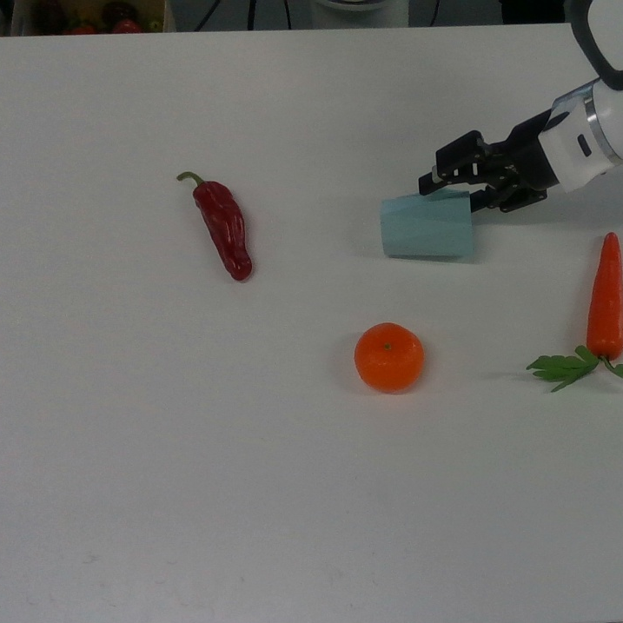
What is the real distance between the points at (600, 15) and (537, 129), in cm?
13.3
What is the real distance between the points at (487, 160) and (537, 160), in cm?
5.7
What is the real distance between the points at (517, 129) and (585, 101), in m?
0.086
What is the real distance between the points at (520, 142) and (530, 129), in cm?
1.6
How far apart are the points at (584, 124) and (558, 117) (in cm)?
2.6
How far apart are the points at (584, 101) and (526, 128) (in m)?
0.072
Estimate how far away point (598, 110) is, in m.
0.742
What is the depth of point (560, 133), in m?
0.719
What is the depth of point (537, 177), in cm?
80.5
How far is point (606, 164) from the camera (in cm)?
75.5
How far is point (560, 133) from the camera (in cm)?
71.9
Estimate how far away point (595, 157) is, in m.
0.744
